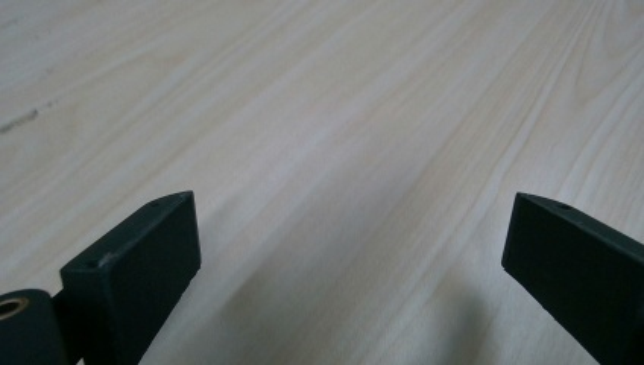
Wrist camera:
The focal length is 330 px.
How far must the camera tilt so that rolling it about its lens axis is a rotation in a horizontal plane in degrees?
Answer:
30
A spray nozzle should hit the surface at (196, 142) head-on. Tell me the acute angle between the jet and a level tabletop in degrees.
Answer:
90
